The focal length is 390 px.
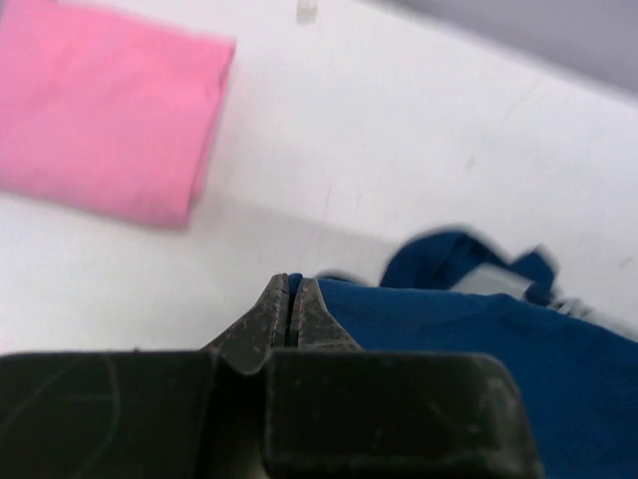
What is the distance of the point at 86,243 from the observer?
37.3cm

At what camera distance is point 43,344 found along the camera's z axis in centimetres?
34.9

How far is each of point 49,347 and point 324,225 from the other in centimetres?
27.9

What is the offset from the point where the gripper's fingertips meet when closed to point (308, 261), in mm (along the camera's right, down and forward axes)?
(2, 2, 242)

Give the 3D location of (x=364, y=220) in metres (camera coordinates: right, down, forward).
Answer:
(0.055, -0.024, 0.407)

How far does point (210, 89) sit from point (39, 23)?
16.8 cm

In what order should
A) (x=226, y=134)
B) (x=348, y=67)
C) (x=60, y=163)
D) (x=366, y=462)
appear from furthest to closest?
(x=348, y=67) → (x=226, y=134) → (x=60, y=163) → (x=366, y=462)

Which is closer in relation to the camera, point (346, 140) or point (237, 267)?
point (237, 267)

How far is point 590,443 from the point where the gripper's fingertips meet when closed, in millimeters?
246

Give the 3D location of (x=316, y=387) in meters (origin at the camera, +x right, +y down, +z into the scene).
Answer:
(0.000, 0.012, 0.033)

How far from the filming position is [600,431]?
25.8 cm

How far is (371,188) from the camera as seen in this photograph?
0.416 m

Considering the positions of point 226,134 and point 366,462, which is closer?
point 366,462

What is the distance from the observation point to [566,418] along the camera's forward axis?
0.850 ft

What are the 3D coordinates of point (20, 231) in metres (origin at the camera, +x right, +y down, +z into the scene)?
(-0.277, -0.012, 0.368)

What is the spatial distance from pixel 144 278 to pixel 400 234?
0.258m

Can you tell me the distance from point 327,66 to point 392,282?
0.836 feet

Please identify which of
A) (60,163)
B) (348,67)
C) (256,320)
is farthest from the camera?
(348,67)

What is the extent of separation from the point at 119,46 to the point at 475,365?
1.429 feet

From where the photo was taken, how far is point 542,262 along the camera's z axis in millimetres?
413

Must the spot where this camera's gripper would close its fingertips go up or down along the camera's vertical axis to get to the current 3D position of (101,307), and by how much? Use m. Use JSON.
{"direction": "down", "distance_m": 0.043}

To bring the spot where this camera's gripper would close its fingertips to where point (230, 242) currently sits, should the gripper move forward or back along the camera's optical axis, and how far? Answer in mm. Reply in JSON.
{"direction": "forward", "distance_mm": 238}

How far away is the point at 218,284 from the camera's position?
0.377 metres

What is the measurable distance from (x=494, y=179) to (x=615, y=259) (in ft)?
0.522

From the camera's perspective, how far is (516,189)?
434 mm

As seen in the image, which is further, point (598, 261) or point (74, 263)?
point (598, 261)

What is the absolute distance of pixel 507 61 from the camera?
0.473m
